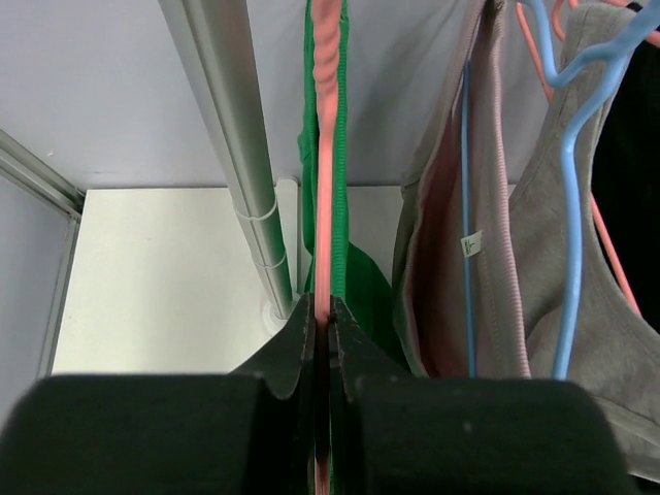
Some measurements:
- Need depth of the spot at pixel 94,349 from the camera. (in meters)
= 0.493
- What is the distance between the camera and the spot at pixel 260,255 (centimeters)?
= 24.5
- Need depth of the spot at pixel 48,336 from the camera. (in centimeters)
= 50.9
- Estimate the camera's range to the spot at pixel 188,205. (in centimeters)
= 55.9
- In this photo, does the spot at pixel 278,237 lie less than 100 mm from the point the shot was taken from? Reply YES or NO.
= NO.
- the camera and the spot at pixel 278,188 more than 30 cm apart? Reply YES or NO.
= YES.
